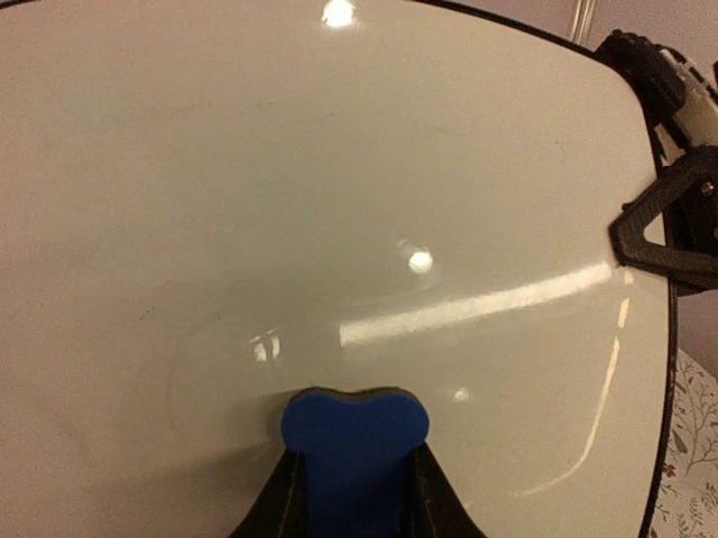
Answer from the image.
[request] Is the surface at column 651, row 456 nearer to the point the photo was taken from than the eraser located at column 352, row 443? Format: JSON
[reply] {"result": false}
